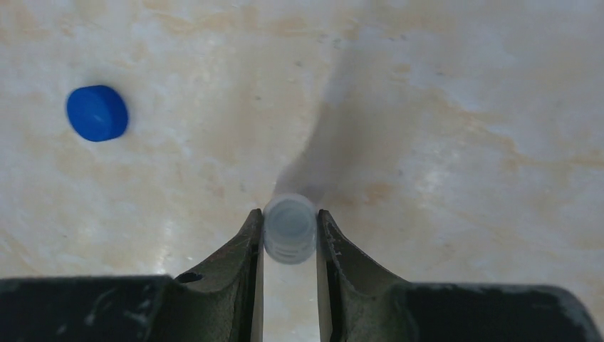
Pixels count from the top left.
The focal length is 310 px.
Q: If you subtract the horizontal image position of the dark blue cap near (97, 112) from that of the small white cap near (289, 229), measured from the left edge, is the result positive?
A: Yes.
Q: If the dark blue cap near (97, 112) stays put and the small white cap near (289, 229) is nudged sideways toward it, is the small white cap near (289, 229) nudged right or left?
A: Left.
